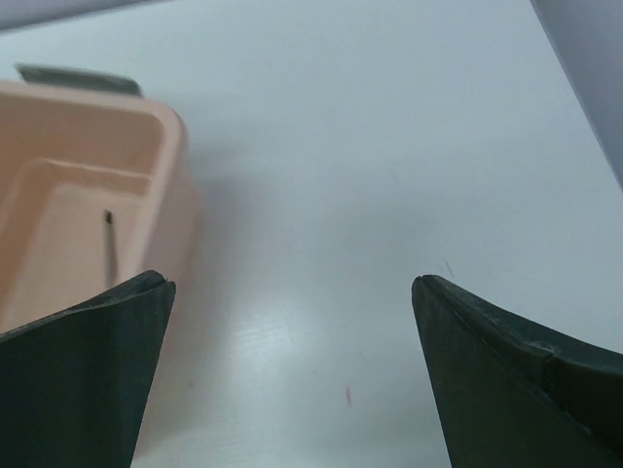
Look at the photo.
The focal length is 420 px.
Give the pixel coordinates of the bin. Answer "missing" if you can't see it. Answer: <169, 124>
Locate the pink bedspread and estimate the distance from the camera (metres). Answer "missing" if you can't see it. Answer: missing
